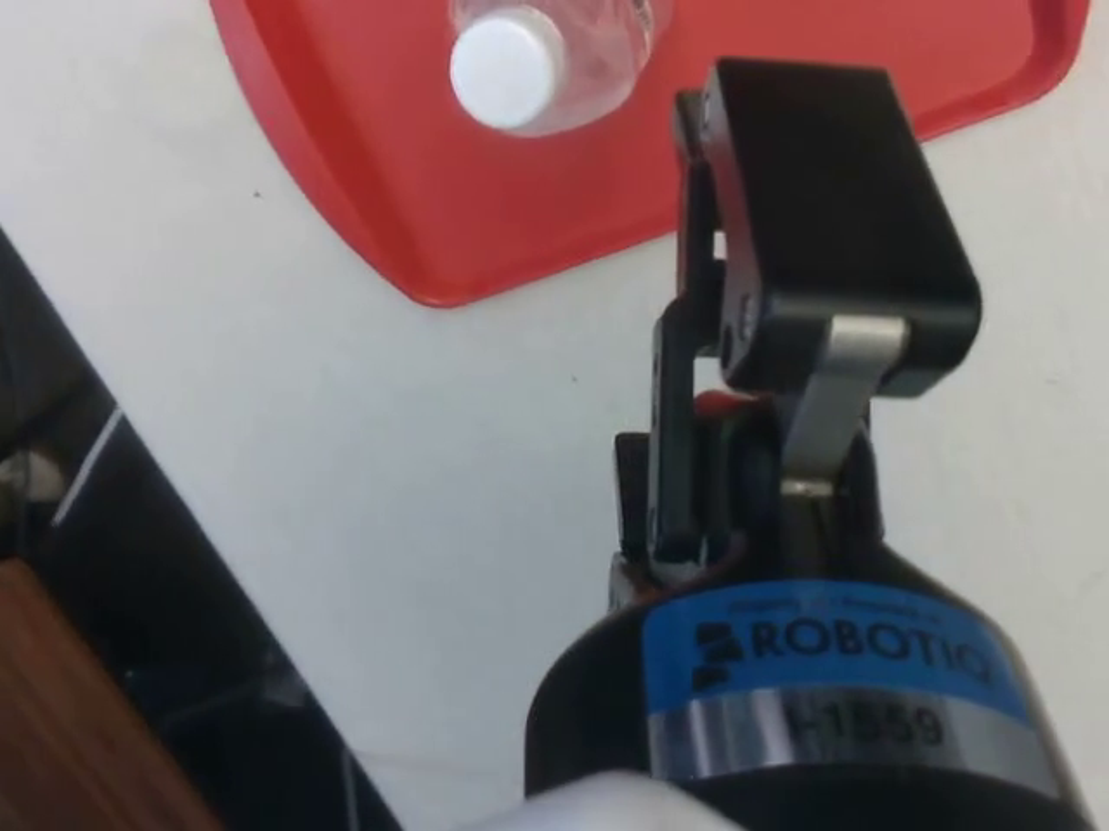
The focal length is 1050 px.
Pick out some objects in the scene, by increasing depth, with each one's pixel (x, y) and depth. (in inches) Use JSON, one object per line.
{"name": "clear plastic bottle", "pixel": [532, 68], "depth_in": 12.0}
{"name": "red tray", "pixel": [354, 97], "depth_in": 21.5}

